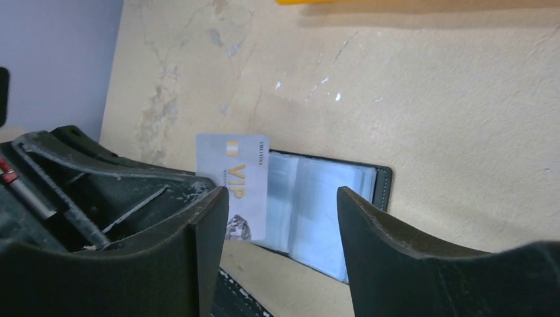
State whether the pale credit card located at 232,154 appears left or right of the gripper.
Left

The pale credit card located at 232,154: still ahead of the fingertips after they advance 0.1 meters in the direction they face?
No

